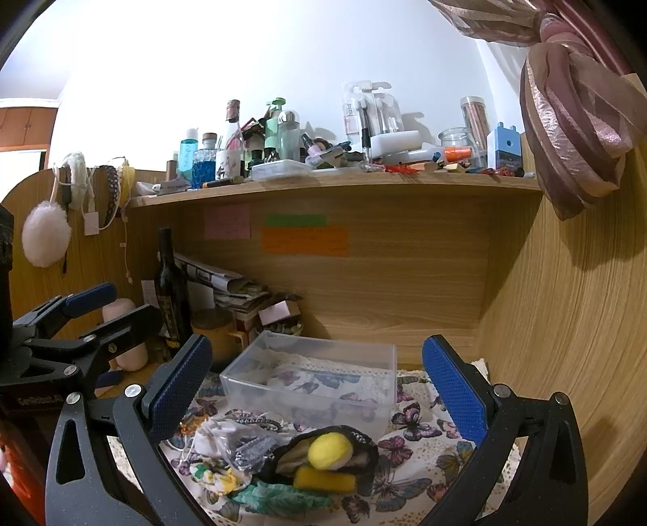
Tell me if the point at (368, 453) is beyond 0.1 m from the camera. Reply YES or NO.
YES
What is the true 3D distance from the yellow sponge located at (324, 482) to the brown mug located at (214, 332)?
I'd say 0.325 m.
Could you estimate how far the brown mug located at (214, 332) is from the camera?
Somewhere near 0.427 m.
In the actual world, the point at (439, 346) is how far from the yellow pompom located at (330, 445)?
Around 0.188 m.
